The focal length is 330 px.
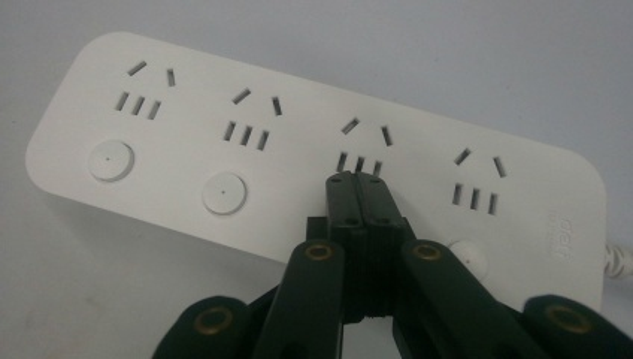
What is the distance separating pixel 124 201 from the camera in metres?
0.109

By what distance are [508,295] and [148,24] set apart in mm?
197

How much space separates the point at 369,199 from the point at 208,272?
84mm

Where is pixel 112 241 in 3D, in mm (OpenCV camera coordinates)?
(-86, 26, 136)

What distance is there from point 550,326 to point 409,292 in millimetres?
23

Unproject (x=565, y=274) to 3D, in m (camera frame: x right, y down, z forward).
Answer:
(0.082, 0.031, 0.106)

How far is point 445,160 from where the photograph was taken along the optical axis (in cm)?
11.5

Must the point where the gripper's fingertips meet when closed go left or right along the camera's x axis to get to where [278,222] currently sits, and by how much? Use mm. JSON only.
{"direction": "left", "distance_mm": 21}

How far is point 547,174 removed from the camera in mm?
115

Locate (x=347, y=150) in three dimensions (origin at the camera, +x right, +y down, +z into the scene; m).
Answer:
(0.011, -0.010, 0.116)

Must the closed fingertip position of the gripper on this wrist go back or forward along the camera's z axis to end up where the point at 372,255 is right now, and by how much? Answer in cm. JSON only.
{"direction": "back", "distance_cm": 3.8}

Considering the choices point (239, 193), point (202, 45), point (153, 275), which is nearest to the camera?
point (239, 193)

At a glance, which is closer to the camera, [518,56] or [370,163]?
[370,163]

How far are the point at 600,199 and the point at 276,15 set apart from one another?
0.161 meters

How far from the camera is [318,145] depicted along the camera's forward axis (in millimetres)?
116

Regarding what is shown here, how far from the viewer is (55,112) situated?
117 mm

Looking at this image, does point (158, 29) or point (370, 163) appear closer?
point (370, 163)

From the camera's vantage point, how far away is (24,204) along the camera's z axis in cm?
13.9

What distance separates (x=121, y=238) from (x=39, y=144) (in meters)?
0.046

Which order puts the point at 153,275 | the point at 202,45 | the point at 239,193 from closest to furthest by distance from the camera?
the point at 239,193 < the point at 153,275 < the point at 202,45

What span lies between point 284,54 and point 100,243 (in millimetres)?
119

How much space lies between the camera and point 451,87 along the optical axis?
6.26 inches

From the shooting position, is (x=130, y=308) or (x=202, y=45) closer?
(x=130, y=308)

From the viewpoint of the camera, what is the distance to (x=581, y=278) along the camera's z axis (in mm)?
105

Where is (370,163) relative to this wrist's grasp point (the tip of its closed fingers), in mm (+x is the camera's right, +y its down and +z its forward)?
(11, -12, 2)

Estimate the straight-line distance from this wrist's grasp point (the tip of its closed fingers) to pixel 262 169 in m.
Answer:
0.029

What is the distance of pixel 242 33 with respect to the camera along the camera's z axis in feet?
0.539
